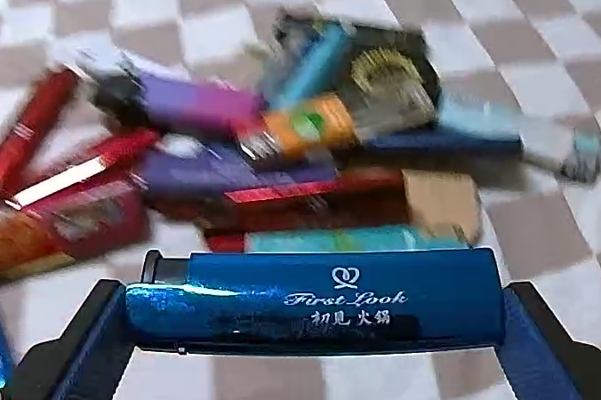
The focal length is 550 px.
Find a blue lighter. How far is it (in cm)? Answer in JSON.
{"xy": [388, 300], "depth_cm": 10.8}
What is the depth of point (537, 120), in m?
0.245
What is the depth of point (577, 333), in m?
0.185
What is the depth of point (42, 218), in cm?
20.5
